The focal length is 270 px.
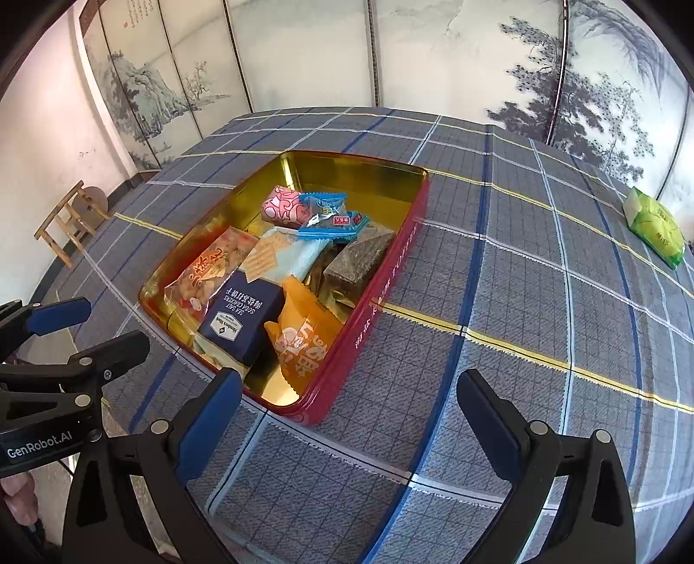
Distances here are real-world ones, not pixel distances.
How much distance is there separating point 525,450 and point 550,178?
0.43 meters

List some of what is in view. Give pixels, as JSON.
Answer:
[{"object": "green packet", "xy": [655, 226]}]

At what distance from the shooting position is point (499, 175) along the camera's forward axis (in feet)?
0.99

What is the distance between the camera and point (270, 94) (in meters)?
0.71

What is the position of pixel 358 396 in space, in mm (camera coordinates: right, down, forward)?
(7, 67, 165)

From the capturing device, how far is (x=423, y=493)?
123mm

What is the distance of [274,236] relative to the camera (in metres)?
0.21

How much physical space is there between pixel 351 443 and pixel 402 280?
13.0cm

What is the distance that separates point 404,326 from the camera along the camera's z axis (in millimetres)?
191

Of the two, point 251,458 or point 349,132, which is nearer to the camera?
point 251,458

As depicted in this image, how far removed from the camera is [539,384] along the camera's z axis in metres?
0.15

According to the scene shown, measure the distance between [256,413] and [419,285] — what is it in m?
0.16

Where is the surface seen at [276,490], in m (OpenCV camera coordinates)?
(-0.045, 0.124, 0.131)

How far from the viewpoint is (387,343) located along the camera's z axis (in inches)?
7.28

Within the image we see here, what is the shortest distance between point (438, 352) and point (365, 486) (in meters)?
0.10

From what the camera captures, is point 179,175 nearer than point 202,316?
No

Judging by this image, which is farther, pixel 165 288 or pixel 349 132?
pixel 349 132

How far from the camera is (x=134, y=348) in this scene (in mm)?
106
